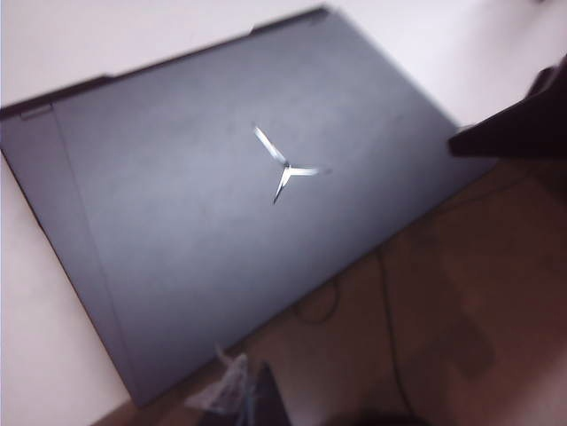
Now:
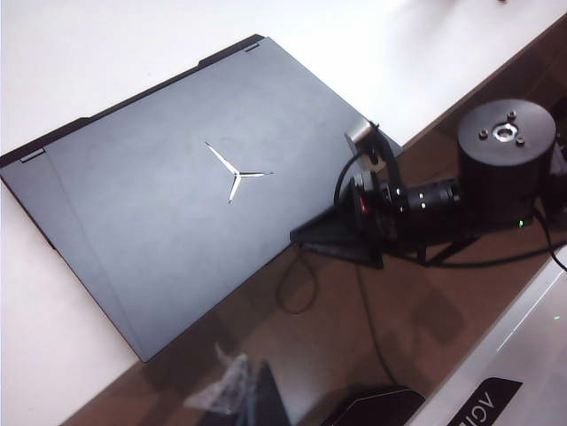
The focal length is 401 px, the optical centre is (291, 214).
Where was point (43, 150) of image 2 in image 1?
[51, 108]
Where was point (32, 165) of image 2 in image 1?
[34, 125]
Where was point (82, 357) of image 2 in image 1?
[61, 385]
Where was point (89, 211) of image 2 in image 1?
[96, 193]
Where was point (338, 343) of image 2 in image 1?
[355, 361]
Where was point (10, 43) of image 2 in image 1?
out of view
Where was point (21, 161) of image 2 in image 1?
[22, 117]
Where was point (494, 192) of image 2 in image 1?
moved
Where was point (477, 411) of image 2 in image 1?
out of view
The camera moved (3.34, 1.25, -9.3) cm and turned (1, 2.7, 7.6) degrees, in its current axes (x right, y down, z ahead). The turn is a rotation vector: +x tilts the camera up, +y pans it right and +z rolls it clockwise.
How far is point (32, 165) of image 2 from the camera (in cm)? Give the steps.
Same point in image 1: (34, 125)
Lens distortion: small
Without the rotation = (34, 125) rotated by (-1, -2.7, -7.6) degrees = (-2, 167)
Parallax in x = -2 - 32 = -34 px
Pixels from centre = -2 - 291 = -293 px
Depth = (focal length × move right - pixels from centre × move ahead) / parallax = (401 × 3.34 - (-293) × (-9.3)) / (-34) = (1339.34 - 2724.9) / (-34) = -1385.56 / (-34) = 40.8 cm
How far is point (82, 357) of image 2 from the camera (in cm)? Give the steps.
Same point in image 1: (61, 385)
Lens distortion: small
Without the rotation = (61, 385) rotated by (-1, -2.7, -7.6) degrees = (59, 430)
Parallax in y = 430 - 357 = 73 px
Pixels from centre = 430 - 214 = 216 px
Depth = (focal length × move down - pixels from centre × move ahead) / parallax = (401 × 1.25 - 216 × (-9.3)) / 73 = (501.25 - (-2008.8)) / 73 = 2510.05 / 73 = 34.4 cm
